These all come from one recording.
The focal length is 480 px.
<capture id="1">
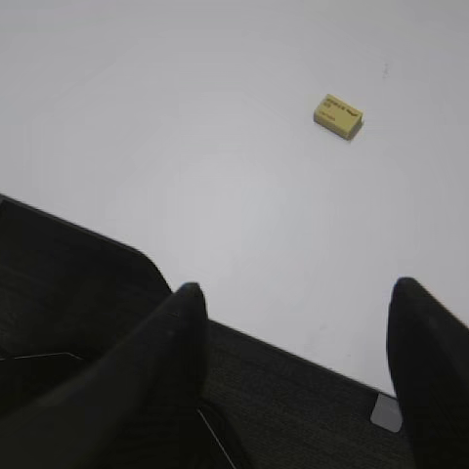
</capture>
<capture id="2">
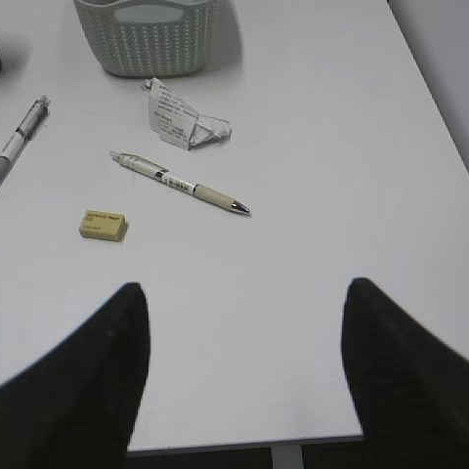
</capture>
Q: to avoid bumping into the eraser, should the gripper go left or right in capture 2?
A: right
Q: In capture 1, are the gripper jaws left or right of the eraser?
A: left
